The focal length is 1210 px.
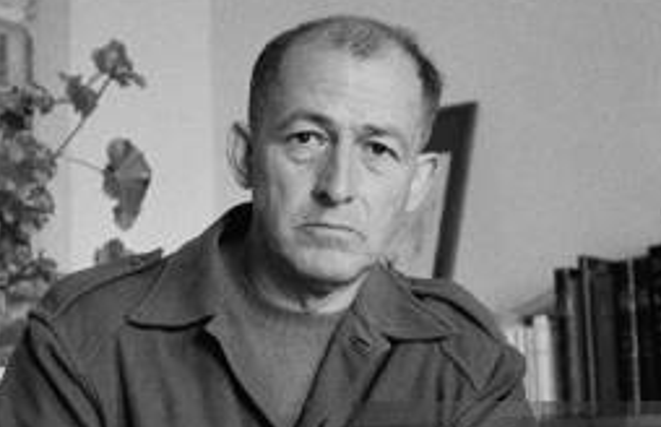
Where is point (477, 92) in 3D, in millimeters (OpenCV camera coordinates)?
(354, -292, 3026)

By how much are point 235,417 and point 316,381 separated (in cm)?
13

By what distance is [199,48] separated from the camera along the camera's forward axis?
3663mm

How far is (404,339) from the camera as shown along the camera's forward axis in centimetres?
165

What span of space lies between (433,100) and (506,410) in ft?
1.45

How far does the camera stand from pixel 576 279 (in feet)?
8.27

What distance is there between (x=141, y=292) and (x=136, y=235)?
185 cm

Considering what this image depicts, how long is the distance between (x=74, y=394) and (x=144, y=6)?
88.6 inches

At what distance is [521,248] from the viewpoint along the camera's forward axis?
287 cm

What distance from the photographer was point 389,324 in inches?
65.4

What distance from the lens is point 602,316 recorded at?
2.45m

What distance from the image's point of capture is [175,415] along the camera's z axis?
1511mm

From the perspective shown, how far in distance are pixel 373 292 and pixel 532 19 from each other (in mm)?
1425

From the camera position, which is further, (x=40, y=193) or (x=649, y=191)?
(x=649, y=191)

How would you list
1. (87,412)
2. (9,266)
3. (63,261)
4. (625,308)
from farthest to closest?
1. (63,261)
2. (625,308)
3. (9,266)
4. (87,412)

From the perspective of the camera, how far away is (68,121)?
3.27 meters

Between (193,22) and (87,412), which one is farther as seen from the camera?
(193,22)

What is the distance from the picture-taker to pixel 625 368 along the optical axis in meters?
2.37

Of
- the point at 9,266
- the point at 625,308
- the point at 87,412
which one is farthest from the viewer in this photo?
the point at 625,308

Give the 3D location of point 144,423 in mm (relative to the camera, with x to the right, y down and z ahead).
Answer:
(-235, 265, 1501)

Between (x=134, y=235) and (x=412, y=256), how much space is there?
2.77ft

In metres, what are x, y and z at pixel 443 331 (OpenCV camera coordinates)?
(0.16, 0.16, 1.68)
